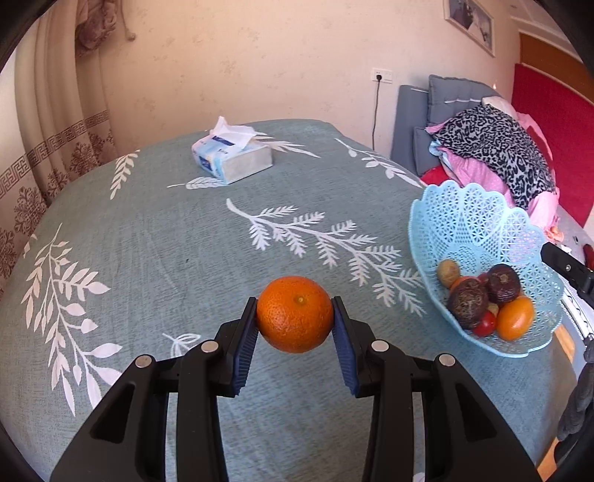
Straight-line distance, the spot at pixel 194,385 to the spot at pixel 378,102?
[1] 158.5 cm [2] 54.1 cm [3] 92.6 cm [4] 271.5 cm
Answer: 1
Please determine how far apart the spot at pixel 314,372 and the spot at pixel 250,101 are.
[1] 235.7 cm [2] 116.2 cm [3] 57.3 cm
Answer: 2
Which is closer to where the photo was taken from, the spot at pixel 194,385 or the spot at pixel 285,402?
[1] the spot at pixel 194,385 [2] the spot at pixel 285,402
Answer: 1
What distance is the spot at pixel 449,207 from the camera at?
[1] 23.2 cm [2] 46.9 cm
Answer: 1
